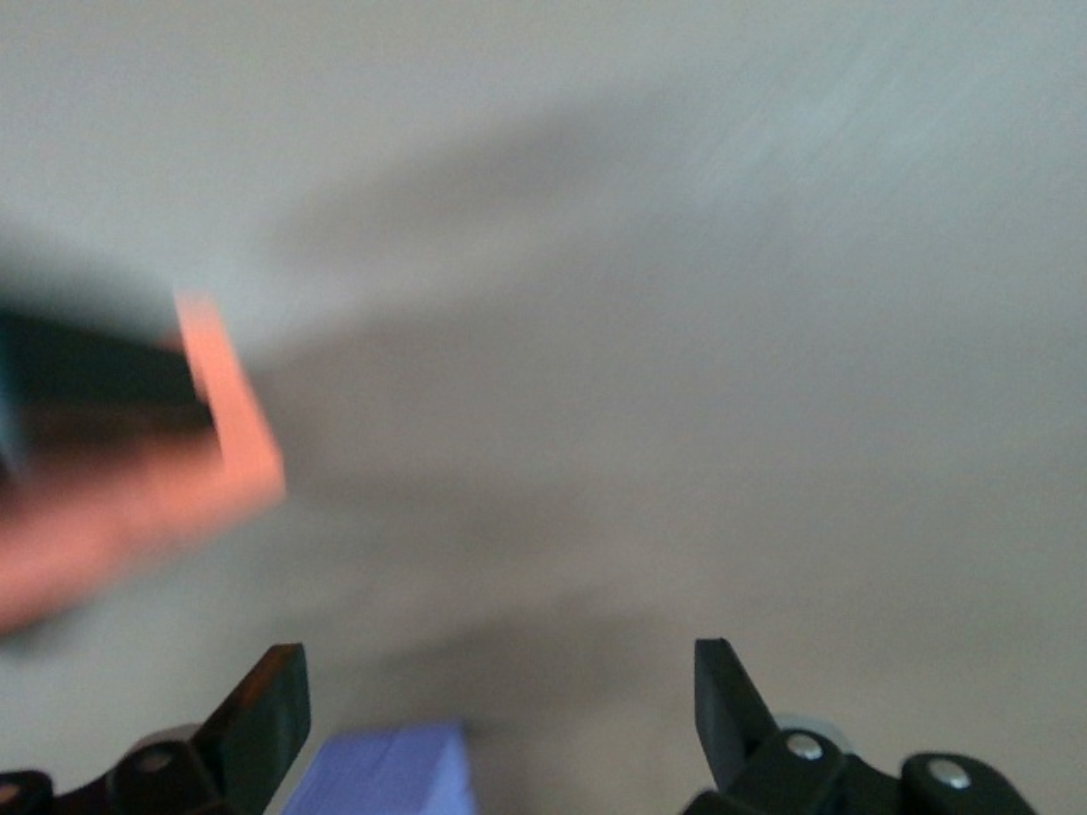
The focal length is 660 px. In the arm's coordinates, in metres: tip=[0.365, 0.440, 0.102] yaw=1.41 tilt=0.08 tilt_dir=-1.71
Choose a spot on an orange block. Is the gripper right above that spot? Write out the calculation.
Orange block: pixel (92, 517)
Spot straight below the gripper: (540, 524)
Offset right in the image ≈ -0.117 m
Offset up in the image ≈ 0.029 m
Image right, in the arm's axes = (cos(yaw), sin(yaw)) = (cos(1.41), sin(1.41)) = (0.160, 0.987)
Image up, in the arm's axes = (-sin(yaw), cos(yaw)) = (-0.987, 0.160)
Move = offset right × image right + offset up × image up = -0.117 × (0.160, 0.987) + 0.029 × (-0.987, 0.160) = (-0.047, -0.111) m
Target = tip + move = (0.365, 0.440) + (-0.047, -0.111) = (0.318, 0.329) m
Distance to move = √((-0.047)² + (-0.111)²) = 0.121 m
Lined up (within 0.02 m)? 0.121 ≥ 0.02, so no
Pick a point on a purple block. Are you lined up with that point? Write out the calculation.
Purple block: pixel (410, 771)
Spot straight below the gripper: (540, 524)
Offset right in the image ≈ -0.049 m
Offset up in the image ≈ -0.091 m
Image right, in the arm's axes = (cos(yaw), sin(yaw)) = (cos(1.41), sin(1.41)) = (0.160, 0.987)
Image up, in the arm's axes = (-sin(yaw), cos(yaw)) = (-0.987, 0.160)
Move = offset right × image right + offset up × image up = -0.049 × (0.160, 0.987) + (-0.091) × (-0.987, 0.160) = (0.082, -0.063) m
Target = tip + move = (0.365, 0.440) + (0.082, -0.063) = (0.447, 0.377) m
Distance to move = √(0.082² + (-0.063)²) = 0.103 m
Lined up (within 0.02 m)? 0.103 ≥ 0.02, so no
